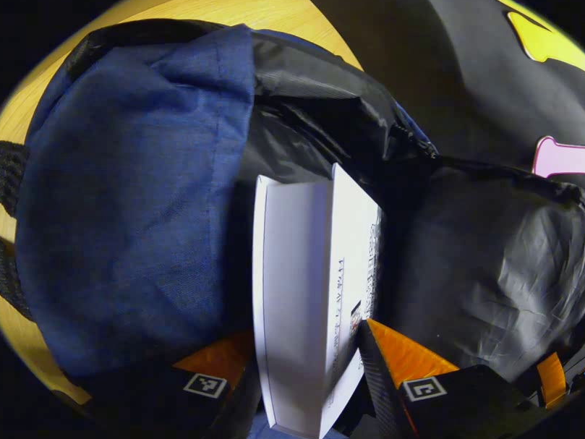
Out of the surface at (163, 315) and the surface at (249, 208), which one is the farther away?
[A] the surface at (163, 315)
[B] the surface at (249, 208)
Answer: B
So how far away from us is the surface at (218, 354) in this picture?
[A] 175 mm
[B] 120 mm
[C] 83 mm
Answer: C
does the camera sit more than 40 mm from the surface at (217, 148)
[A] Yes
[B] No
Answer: A
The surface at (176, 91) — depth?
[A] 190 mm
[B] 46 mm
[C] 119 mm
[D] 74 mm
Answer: D
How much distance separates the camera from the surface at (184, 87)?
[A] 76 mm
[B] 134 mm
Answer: A
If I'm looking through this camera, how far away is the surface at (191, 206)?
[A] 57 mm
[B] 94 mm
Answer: B
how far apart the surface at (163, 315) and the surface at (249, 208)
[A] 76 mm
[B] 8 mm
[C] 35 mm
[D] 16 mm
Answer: A
